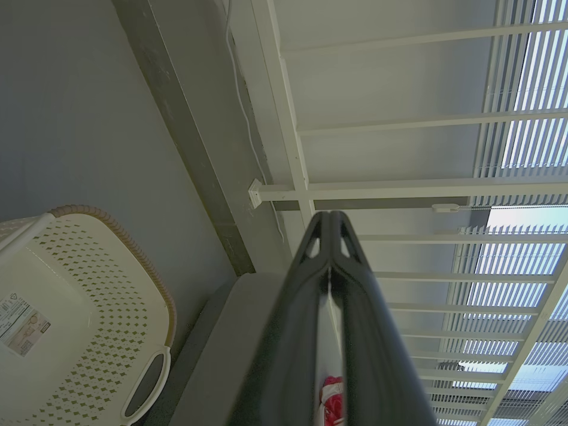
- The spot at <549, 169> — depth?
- 29.3 inches
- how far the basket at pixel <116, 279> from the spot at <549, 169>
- 42.4 inches
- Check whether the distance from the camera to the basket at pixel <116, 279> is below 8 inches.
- no
